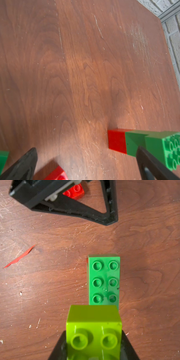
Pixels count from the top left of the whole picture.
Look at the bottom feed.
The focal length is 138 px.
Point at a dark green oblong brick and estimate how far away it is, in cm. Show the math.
Pixel: (104, 281)
Endpoints: (87, 281), (119, 281)
Span in pixels = 119 - 87 = 32 px
Real span: about 3.2 cm
Depth = focal length * real span / span in pixels = 138 * 3.2 / 32 = 13.8 cm
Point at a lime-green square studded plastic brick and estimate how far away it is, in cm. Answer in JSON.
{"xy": [94, 322], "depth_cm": 8.0}
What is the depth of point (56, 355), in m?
0.072
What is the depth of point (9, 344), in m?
0.249
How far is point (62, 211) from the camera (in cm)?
11.8
